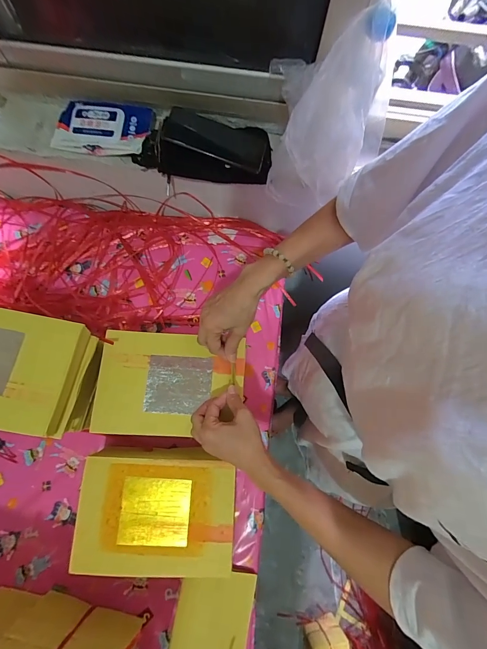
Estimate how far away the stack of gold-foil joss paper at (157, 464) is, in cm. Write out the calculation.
Opposite edges: (76, 513), (234, 513)
Actual size: about 25.5 cm
Size in pixels = 234 - 76 = 158 px
Focal length: about 310 px
Depth = focal length * actual size / size in pixels = 310 * 25.5 / 158 = 50.0 cm
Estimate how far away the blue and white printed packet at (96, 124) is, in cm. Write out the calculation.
Opposite edges: (57, 122), (151, 132)
Actual size: about 16.9 cm
Size in pixels = sqrt((151 - 57)^2 + (132 - 122)^2) = 95 px
Depth = focal length * actual size / size in pixels = 310 * 16.9 / 95 = 55.1 cm
